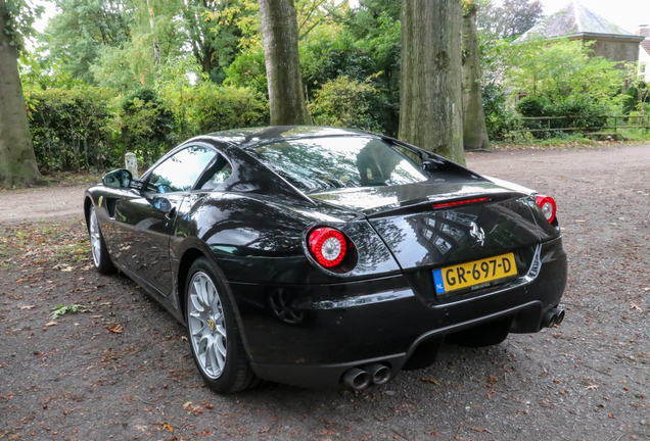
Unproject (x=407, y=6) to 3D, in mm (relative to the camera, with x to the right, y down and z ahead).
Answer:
(1148, -2988, 7527)

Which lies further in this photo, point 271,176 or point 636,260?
point 636,260

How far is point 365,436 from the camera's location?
2.44 meters

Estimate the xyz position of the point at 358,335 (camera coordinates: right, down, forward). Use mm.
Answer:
(141, 489, 2295)

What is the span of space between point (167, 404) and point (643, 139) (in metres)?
27.3

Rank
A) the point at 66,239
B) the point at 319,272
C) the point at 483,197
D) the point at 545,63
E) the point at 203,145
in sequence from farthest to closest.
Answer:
the point at 545,63 → the point at 66,239 → the point at 203,145 → the point at 483,197 → the point at 319,272

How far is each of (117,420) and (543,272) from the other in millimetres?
2272

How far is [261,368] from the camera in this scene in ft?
8.34

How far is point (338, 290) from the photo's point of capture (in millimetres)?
2287

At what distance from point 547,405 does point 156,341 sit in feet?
8.00

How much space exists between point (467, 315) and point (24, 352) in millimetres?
2858

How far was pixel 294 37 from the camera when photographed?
9531mm

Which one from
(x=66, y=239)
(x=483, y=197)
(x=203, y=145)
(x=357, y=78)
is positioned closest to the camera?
(x=483, y=197)

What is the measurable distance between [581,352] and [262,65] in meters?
17.6

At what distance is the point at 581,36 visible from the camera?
42.9 m

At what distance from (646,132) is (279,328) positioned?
98.1ft

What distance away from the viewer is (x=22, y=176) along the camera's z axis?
1264cm

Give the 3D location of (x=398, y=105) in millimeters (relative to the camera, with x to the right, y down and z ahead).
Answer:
(2809, -4419, 20734)

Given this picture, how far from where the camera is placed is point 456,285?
8.16ft

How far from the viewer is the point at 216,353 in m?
2.86

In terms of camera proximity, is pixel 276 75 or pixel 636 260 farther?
pixel 276 75

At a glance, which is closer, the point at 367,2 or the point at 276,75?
the point at 276,75

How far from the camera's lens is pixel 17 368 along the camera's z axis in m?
3.30
